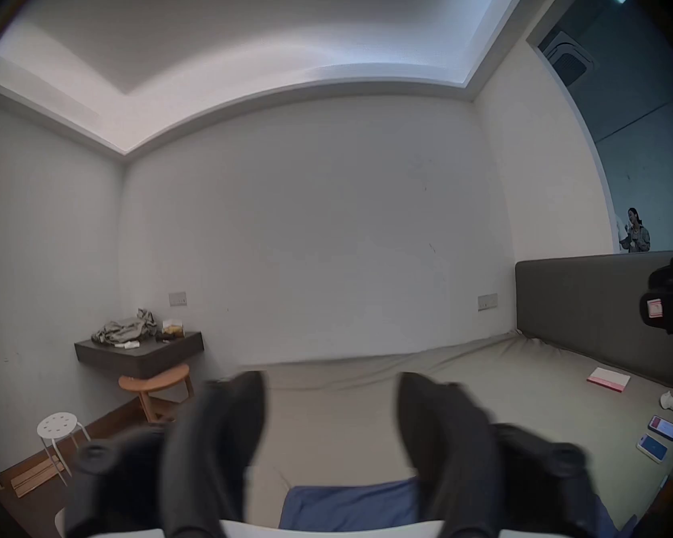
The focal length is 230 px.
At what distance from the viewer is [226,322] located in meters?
1.401

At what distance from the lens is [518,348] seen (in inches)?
40.12

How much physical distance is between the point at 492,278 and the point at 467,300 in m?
0.257

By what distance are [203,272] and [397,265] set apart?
129.9cm

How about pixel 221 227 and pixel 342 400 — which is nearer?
pixel 342 400

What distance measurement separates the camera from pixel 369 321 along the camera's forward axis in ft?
4.490

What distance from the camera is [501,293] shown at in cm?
134.1

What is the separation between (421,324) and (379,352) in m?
0.317

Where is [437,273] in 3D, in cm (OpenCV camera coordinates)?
(64.2, 2.4, 136.1)

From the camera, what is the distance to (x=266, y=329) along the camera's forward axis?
4.561 feet

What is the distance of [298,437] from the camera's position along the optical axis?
0.639m

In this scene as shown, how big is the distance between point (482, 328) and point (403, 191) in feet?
3.543

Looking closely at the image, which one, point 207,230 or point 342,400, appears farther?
point 207,230

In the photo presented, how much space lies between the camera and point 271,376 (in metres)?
1.169

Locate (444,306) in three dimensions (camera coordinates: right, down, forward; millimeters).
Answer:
(693, 235, 1355)

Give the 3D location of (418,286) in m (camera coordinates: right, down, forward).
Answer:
(0.514, 0.104, 1.363)

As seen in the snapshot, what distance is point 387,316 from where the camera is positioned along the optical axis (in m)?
1.366

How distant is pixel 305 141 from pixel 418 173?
0.794 meters

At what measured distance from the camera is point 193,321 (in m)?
1.410

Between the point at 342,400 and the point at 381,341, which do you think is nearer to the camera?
the point at 342,400

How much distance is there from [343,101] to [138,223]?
1947 mm
